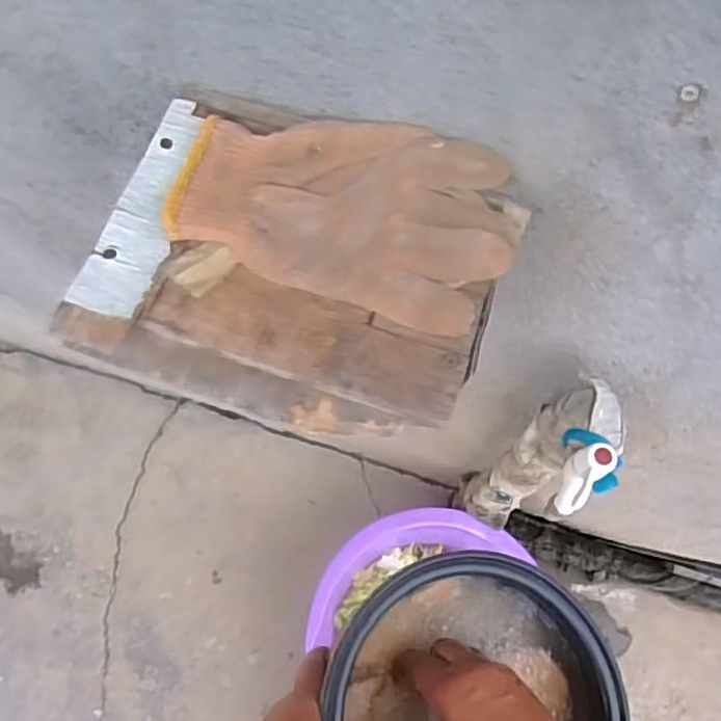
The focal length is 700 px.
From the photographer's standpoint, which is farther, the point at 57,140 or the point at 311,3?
the point at 57,140

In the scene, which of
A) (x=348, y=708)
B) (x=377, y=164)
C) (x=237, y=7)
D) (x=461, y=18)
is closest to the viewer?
(x=461, y=18)

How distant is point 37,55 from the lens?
482mm

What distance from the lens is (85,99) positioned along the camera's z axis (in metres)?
0.517

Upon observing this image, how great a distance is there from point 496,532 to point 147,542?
0.602m

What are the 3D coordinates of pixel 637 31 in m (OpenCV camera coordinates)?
(0.129, -0.153, 0.324)

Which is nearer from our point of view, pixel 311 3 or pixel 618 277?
pixel 311 3

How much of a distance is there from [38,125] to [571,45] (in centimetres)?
43.2

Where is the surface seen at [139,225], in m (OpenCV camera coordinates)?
(-0.132, -0.080, 0.415)

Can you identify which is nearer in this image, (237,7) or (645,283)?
(237,7)

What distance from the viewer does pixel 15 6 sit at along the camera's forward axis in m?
0.445

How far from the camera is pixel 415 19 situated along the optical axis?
14.01 inches

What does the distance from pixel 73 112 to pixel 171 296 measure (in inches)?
9.31

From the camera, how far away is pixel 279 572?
122.2cm

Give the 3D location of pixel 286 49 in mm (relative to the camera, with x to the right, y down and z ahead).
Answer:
(-43, -181, 404)

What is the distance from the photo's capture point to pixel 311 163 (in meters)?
0.430

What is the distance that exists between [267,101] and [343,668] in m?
0.364

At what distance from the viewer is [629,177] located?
1.336 feet

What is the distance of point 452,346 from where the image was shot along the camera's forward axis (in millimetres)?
401

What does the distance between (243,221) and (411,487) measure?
901 mm

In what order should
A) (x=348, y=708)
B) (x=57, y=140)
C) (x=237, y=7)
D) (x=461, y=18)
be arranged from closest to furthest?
(x=461, y=18) < (x=237, y=7) < (x=348, y=708) < (x=57, y=140)

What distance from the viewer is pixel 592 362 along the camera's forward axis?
2.066ft

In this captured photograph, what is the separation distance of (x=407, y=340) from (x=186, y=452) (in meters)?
0.929
